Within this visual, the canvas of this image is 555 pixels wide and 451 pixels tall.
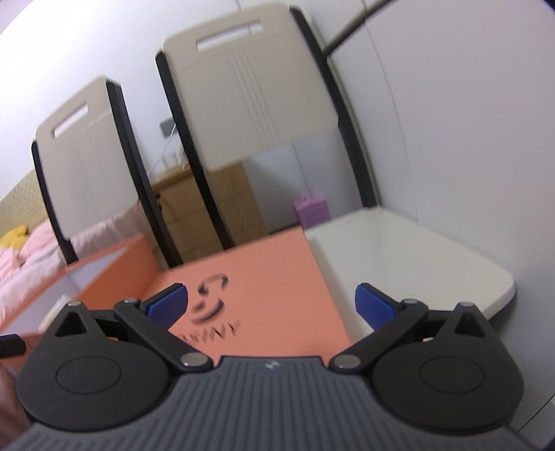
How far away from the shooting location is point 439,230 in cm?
32.6

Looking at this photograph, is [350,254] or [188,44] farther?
[188,44]

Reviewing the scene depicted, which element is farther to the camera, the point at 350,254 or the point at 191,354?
the point at 350,254

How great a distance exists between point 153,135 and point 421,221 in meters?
1.347

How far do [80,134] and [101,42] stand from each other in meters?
1.217

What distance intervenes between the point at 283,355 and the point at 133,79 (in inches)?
61.05

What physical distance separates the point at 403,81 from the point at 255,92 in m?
0.294

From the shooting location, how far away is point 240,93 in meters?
0.472

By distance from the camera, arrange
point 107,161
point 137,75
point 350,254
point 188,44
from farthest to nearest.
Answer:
point 137,75 → point 107,161 → point 188,44 → point 350,254

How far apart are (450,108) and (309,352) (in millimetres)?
291

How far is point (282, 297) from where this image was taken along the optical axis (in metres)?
0.282

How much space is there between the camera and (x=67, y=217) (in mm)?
524

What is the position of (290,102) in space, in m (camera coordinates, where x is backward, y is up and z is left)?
(-0.480, 0.243, -0.042)

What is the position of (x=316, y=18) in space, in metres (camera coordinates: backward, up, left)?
(-0.421, 0.439, -0.103)

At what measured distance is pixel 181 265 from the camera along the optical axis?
0.561 meters

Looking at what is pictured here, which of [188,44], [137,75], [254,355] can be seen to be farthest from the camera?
[137,75]

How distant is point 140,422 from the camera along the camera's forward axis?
0.034m

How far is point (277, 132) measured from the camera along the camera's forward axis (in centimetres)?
49.2

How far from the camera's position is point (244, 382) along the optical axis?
50 mm

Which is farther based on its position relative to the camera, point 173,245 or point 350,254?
point 173,245

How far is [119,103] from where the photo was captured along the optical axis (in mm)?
466

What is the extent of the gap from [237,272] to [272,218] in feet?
3.595

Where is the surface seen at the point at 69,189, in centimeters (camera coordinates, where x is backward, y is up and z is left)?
(-50.8, 8.6, 50.2)
